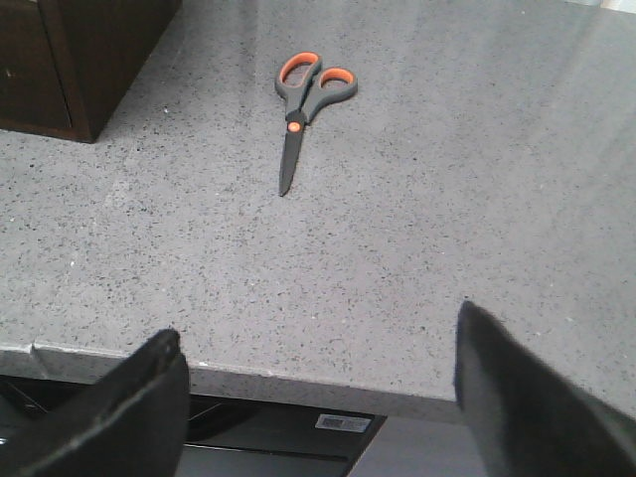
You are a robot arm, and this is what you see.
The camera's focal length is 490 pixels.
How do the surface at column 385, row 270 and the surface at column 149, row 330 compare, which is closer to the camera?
The surface at column 149, row 330

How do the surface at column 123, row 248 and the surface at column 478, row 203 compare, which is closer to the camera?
The surface at column 123, row 248

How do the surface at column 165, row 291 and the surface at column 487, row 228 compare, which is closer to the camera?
The surface at column 165, row 291

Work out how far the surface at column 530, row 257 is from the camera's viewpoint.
0.375 m

